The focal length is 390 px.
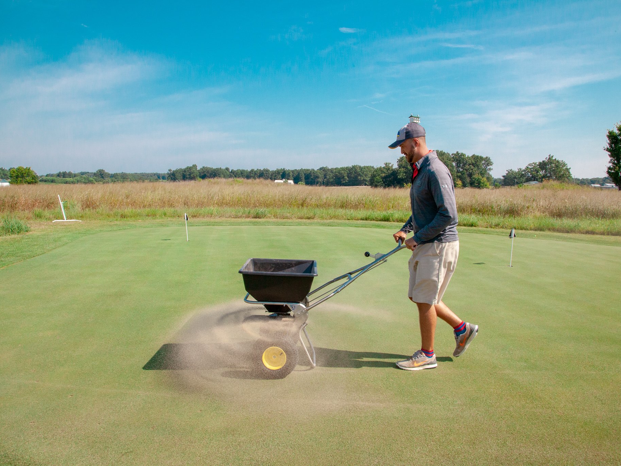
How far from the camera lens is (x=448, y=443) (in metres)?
2.20

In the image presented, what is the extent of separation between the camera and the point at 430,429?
7.58 feet

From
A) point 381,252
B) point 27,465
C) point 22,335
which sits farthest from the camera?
point 381,252

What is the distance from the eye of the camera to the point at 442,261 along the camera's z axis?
3.11 meters

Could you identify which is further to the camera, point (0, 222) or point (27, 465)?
point (0, 222)

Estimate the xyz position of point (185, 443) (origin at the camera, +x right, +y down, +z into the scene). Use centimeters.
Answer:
(-70, 117, 217)

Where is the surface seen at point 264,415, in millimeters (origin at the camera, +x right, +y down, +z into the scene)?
(-290, 1152, 2470)

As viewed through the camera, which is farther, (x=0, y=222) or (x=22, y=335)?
(x=0, y=222)

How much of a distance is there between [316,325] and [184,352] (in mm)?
1346

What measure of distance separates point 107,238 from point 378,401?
831 centimetres

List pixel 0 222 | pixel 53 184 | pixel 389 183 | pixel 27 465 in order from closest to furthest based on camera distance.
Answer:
1. pixel 27 465
2. pixel 0 222
3. pixel 53 184
4. pixel 389 183

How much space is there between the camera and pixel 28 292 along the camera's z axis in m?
4.90

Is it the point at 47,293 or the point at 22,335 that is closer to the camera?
the point at 22,335

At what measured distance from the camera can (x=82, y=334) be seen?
366cm

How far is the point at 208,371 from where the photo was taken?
3.07 metres

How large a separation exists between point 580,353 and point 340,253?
448 cm

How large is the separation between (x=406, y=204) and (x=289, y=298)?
17.2 metres

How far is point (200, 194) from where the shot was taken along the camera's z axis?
20.1 metres

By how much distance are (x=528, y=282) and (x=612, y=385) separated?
2.83 metres

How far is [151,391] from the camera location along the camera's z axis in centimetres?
273

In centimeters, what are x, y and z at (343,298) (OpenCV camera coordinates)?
(42, 83, 497)

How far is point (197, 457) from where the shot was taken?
2.07 m

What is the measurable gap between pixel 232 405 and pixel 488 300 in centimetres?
334
